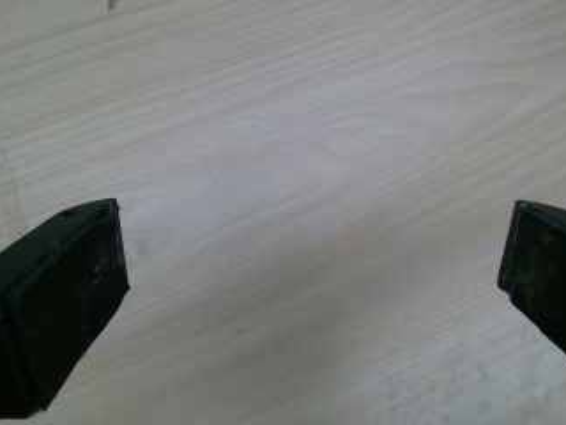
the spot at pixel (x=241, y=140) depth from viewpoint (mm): 201
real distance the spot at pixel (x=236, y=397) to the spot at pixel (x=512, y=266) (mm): 128
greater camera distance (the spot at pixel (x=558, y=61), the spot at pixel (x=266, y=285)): spot at pixel (x=558, y=61)
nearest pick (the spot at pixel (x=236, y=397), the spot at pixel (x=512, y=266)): spot at pixel (x=512, y=266)
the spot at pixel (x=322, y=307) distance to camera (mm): 178
